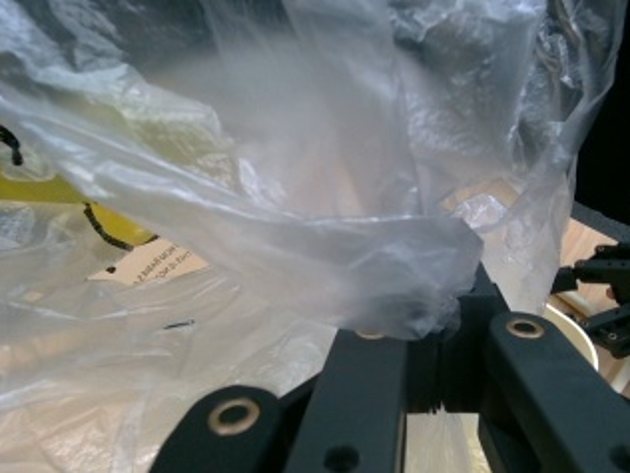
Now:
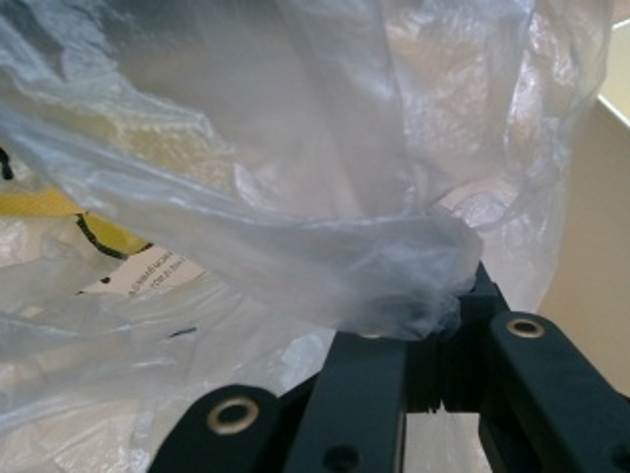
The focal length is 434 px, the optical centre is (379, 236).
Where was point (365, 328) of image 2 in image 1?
moved
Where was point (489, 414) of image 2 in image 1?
on the gripper
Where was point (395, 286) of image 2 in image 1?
moved
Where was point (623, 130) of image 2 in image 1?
hidden
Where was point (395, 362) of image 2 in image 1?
on the gripper
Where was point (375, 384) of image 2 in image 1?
on the gripper
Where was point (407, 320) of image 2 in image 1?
moved
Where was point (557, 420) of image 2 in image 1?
on the gripper
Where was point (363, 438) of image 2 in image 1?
on the gripper
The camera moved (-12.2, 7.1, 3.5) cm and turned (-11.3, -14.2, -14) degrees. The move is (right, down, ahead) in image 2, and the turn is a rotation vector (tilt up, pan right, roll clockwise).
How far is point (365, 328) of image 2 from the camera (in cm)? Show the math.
Same point in image 1: it moved, so can't triangulate
Depth ~ 8.1 cm
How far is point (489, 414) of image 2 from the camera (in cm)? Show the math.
Same point in image 1: it moves with the camera, so can't triangulate
Depth ~ 7.8 cm
